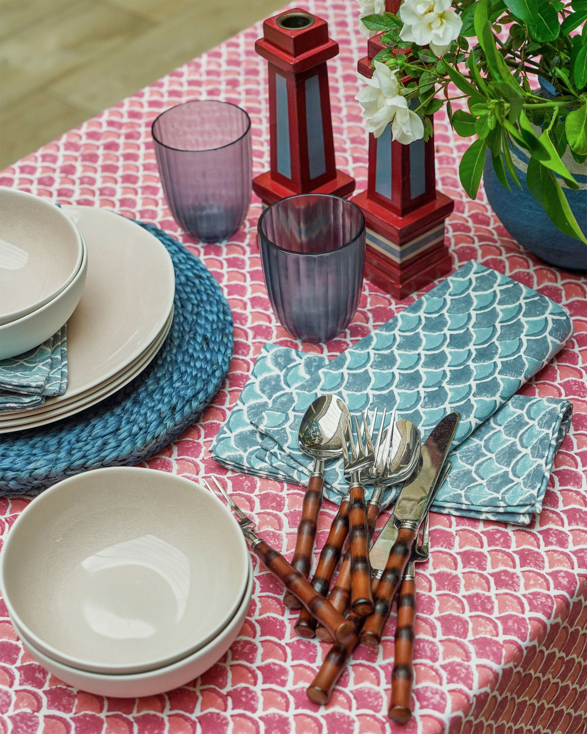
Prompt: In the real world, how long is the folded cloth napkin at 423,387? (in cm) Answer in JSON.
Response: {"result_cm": 28.0}

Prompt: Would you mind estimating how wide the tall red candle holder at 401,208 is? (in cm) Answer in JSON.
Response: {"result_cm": 7.4}

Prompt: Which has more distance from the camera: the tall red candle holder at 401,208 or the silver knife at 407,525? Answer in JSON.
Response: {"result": "tall red candle holder"}

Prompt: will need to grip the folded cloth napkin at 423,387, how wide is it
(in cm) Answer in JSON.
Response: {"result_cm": 16.0}

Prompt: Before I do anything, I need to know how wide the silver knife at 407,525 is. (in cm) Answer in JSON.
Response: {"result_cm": 2.1}

